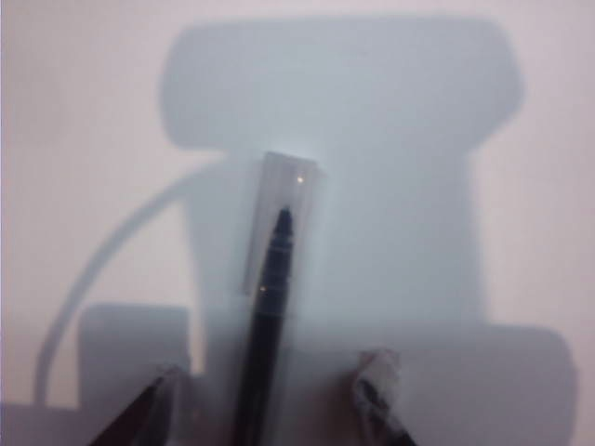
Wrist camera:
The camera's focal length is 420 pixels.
The camera sees the spot at (x=511, y=77) at a depth of 9cm.
The spot at (x=20, y=74) lies at roughly 11cm from the camera.
The camera's distance to the spot at (x=14, y=235) comes out to 11cm.
